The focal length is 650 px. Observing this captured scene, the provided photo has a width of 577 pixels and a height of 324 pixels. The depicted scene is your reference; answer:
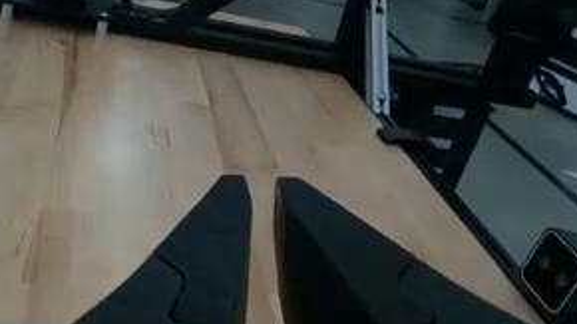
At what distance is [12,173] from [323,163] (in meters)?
0.26

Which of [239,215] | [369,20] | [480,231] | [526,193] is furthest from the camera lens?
[526,193]

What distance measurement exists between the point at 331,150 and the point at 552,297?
21.7 cm

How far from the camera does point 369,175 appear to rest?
0.57 metres

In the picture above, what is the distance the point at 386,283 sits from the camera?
7.2 cm

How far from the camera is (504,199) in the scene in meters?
2.75

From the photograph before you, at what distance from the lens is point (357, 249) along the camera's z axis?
0.264 feet

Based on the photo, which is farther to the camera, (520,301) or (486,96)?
(486,96)

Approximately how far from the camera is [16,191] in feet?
1.32

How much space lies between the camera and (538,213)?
2.73m

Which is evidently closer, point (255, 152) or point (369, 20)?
point (255, 152)

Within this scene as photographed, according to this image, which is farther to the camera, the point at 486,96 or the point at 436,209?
the point at 486,96

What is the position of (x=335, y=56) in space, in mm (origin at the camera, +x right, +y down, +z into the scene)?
(54, -129, 785)

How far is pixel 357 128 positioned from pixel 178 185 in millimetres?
249

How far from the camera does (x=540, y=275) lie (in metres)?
0.48

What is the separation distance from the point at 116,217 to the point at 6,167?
86 mm

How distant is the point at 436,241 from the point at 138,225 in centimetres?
23.0

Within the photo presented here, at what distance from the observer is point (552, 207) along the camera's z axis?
2813 mm

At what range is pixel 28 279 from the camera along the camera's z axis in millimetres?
339

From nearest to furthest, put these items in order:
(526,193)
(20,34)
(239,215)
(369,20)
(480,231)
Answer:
1. (239,215)
2. (480,231)
3. (20,34)
4. (369,20)
5. (526,193)

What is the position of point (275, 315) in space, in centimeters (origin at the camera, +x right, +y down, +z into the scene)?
(-0.9, 8.7, 38.0)

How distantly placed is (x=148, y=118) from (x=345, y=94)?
27.2 centimetres

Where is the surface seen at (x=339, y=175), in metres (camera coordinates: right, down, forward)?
(0.040, 0.010, 0.555)
